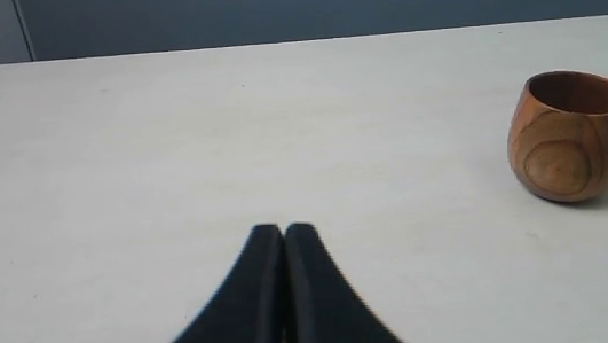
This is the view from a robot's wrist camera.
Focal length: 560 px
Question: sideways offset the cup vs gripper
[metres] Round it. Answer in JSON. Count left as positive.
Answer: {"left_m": -0.19}

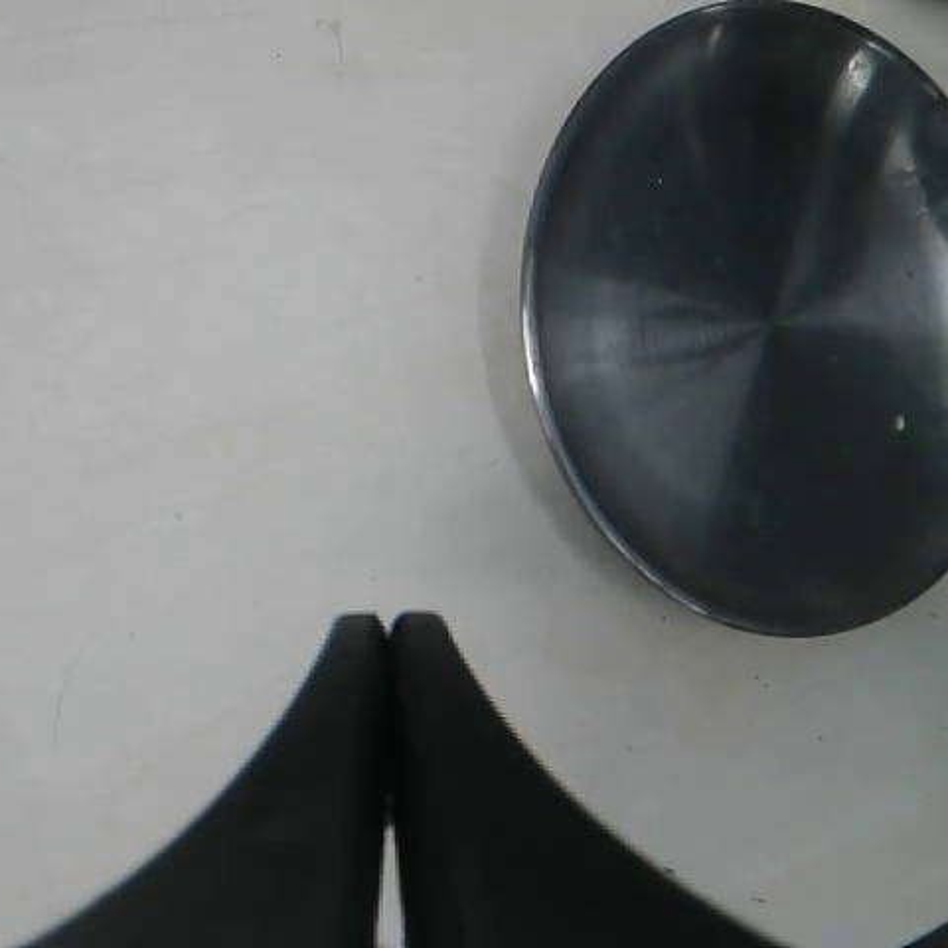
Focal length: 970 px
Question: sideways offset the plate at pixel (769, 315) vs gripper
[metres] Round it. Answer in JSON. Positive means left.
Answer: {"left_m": -0.13}

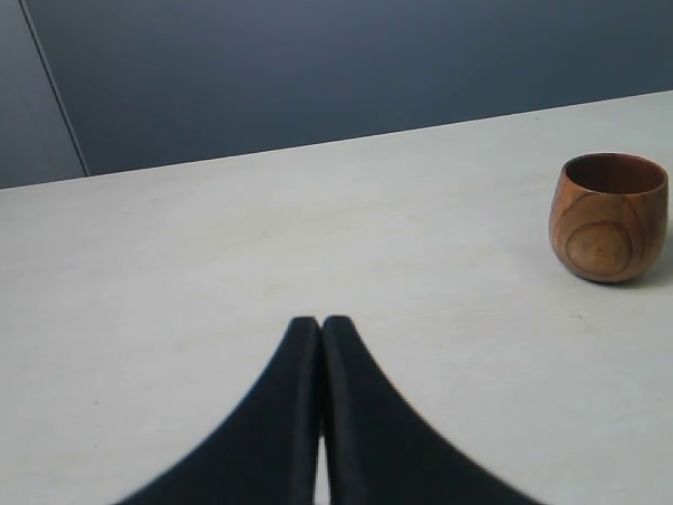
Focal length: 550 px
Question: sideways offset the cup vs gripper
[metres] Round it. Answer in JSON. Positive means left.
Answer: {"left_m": -0.19}

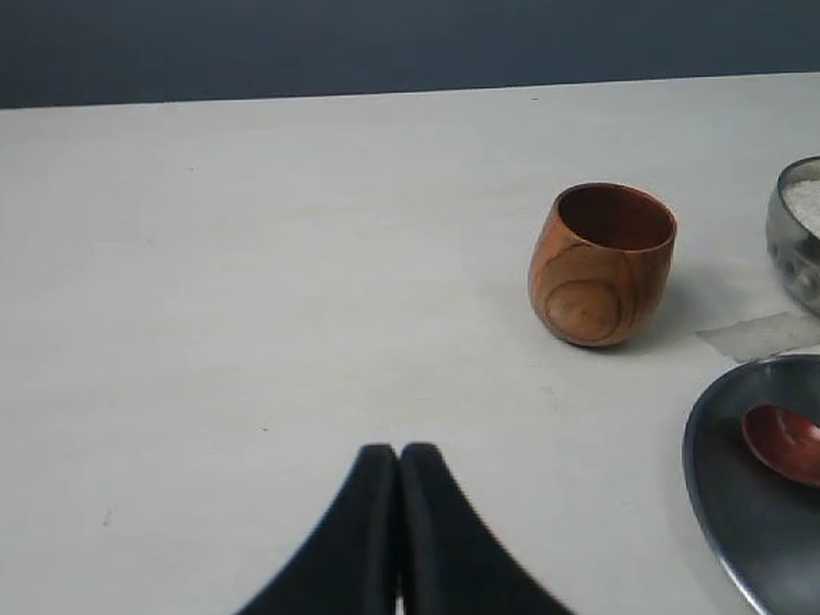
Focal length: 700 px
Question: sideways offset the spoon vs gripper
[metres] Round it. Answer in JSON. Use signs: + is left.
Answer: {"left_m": -0.20}

